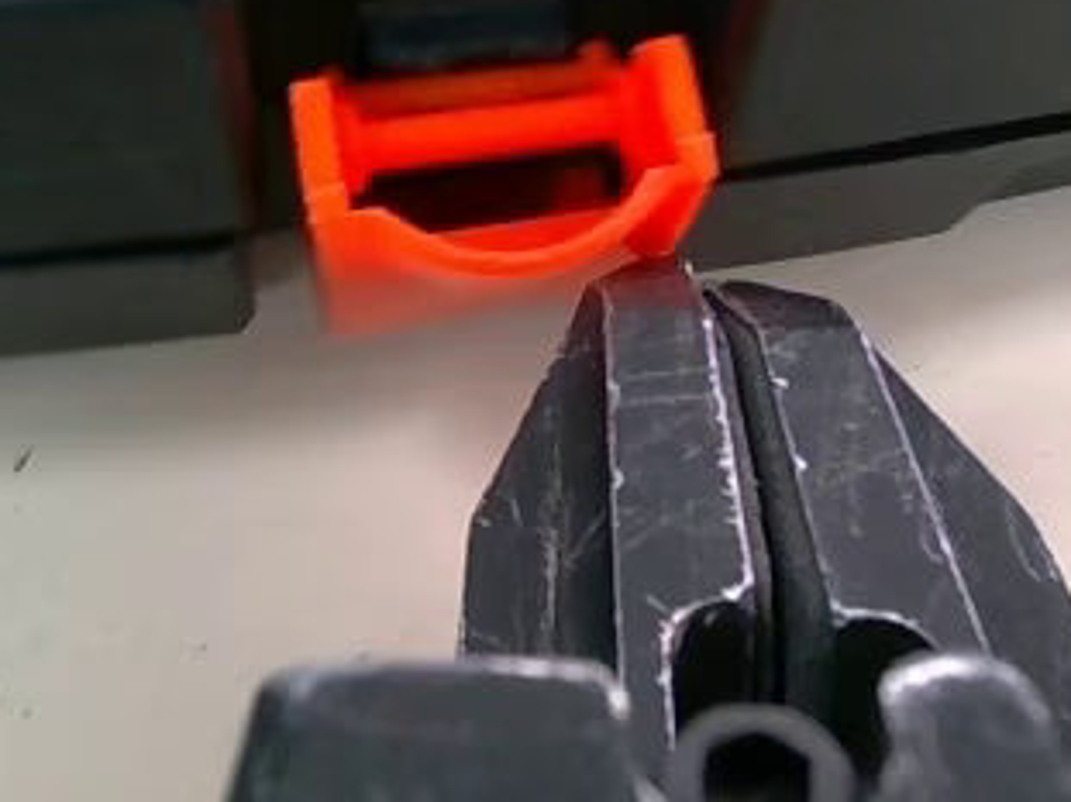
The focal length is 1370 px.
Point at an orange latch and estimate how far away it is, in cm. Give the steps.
Position in the image: (380, 132)
Edge pixels: (304, 208), (711, 134)
Apparent size = sqrt((711 - 304)^2 + (208 - 134)^2) = 414 px
Physical size ≈ 2.8 cm
Depth = focal length * physical size / apparent size = 1370 * 2.8 / 414 = 9.3 cm
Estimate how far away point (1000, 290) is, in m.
0.15
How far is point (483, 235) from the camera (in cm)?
10.0
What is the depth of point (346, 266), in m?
0.10
